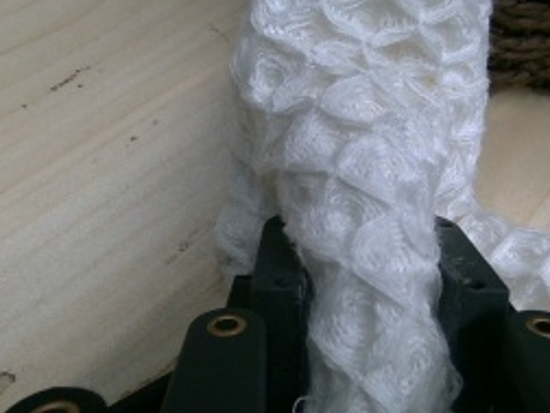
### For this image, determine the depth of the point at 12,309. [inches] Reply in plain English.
4.6 inches from the camera.

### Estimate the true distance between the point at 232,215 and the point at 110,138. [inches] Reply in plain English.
That's roughly 1.8 inches.

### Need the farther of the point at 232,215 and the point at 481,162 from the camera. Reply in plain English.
the point at 481,162

